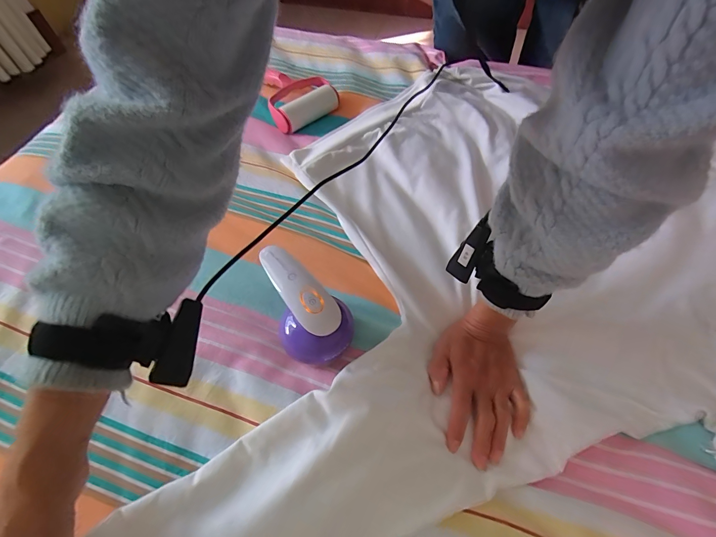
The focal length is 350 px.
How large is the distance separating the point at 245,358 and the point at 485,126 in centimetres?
48.7

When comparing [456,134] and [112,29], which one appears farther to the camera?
[456,134]

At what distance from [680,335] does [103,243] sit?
53.6 cm

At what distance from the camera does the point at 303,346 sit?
1.235 feet

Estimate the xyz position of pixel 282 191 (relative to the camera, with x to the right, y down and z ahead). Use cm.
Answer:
(-11.1, -11.3, 51.1)

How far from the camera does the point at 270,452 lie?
32.3 cm

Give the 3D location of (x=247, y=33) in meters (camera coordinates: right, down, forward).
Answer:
(-0.074, -0.157, 0.233)

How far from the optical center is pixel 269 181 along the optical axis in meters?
0.497

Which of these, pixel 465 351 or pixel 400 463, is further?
pixel 465 351

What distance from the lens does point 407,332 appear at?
0.408 metres

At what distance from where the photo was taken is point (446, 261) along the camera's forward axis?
1.501 ft

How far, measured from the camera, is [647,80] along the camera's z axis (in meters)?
0.177

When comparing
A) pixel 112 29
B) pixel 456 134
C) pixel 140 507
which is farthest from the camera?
pixel 456 134

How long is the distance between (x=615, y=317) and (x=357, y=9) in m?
1.986

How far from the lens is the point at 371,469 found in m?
0.307

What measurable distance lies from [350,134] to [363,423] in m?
0.430

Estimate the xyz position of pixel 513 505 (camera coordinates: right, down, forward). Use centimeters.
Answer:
(14.0, 21.4, 31.5)

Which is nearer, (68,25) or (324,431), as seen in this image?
(324,431)

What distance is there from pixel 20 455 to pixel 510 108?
717 millimetres

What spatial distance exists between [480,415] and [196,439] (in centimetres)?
28.0

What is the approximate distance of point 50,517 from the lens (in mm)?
217

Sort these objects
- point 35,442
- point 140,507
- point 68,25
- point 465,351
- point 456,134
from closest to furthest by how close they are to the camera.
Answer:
point 35,442 < point 140,507 < point 465,351 < point 456,134 < point 68,25

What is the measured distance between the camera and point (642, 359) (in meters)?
0.366
